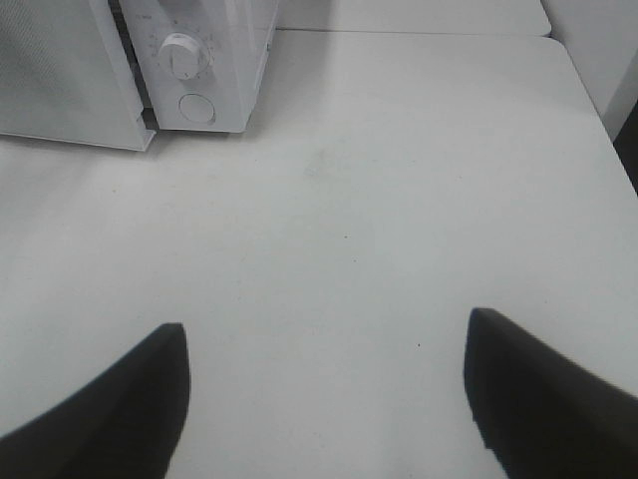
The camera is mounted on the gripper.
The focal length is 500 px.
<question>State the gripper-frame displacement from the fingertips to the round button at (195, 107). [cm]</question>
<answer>11.4 cm to the left, 0.1 cm up, 40.4 cm forward</answer>
